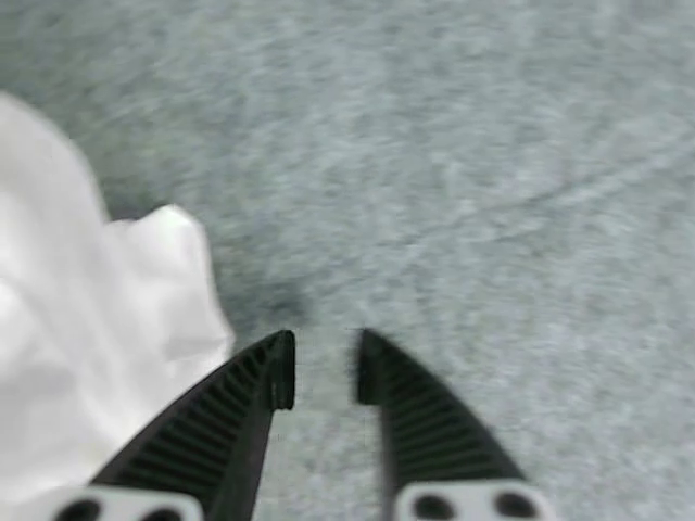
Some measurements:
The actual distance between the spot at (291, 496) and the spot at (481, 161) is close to 125 millimeters.
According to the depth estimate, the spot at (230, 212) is 156 millimeters from the camera.
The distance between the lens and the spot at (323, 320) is 157 millimeters.
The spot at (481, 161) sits 151 millimeters from the camera.
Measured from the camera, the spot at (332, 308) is 157 millimeters away.
